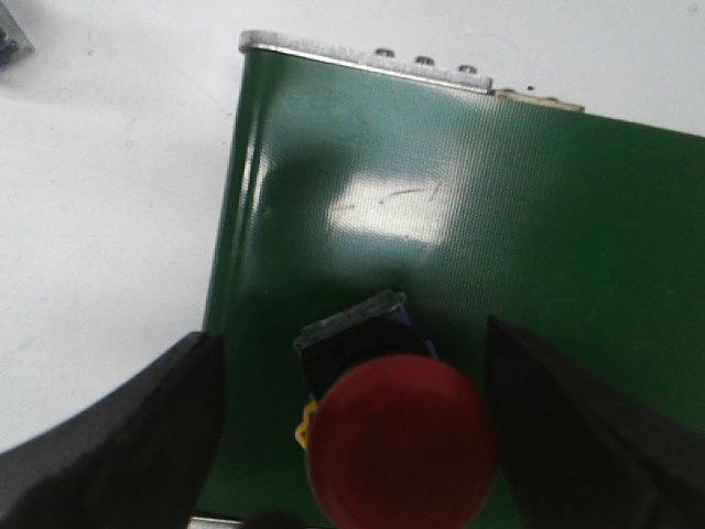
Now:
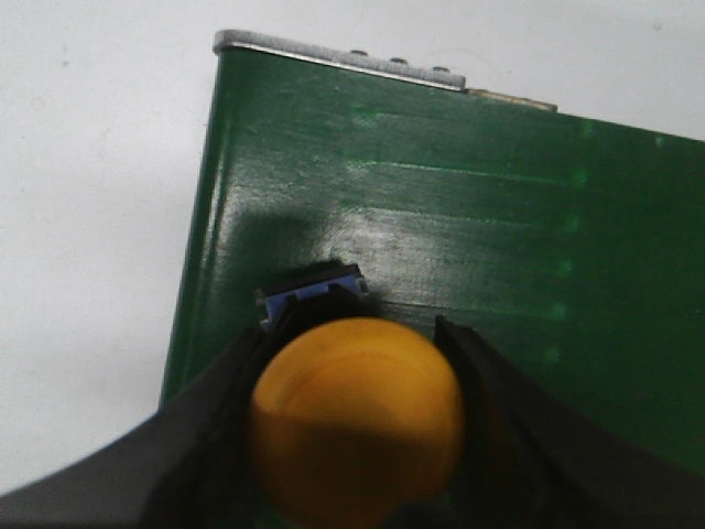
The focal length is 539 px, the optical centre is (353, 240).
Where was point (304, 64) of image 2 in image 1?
[331, 66]
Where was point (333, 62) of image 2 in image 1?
[359, 64]
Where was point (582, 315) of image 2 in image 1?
[603, 315]
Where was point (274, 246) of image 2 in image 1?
[302, 247]
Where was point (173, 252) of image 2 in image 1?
[199, 241]
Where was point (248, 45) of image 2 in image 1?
[274, 48]
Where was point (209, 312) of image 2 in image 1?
[239, 311]
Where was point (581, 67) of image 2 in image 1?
[610, 53]
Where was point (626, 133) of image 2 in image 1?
[656, 134]
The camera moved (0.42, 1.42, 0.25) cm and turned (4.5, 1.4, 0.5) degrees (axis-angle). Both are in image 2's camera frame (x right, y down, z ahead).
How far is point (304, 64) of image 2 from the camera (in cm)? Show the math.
Match in image 1: (331, 66)
Lens distortion: small
Without the rotation = (331, 66) rotated by (-4.5, -1.4, -0.5) degrees = (317, 112)
Parallax in y = 112 - 64 = 48 px
Pixels from centre = 112 - 240 = -128 px
Depth = (focal length * move down - pixels from centre * move ahead) / parallax = (539 * 1.42 - (-128) * 0.25) / 48 = (765.38 - (-32)) / 48 = 797.38 / 48 = 16.6 cm
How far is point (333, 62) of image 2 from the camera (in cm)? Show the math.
Match in image 1: (359, 64)
Lens distortion: small
Without the rotation = (359, 64) rotated by (-4.5, -1.4, -0.5) degrees = (345, 110)
Parallax in y = 110 - 62 = 48 px
Pixels from centre = 110 - 240 = -130 px
Depth = (focal length * move down - pixels from centre * move ahead) / parallax = (539 * 1.42 - (-130) * 0.25) / 48 = (765.38 - (-32.5)) / 48 = 797.88 / 48 = 16.6 cm
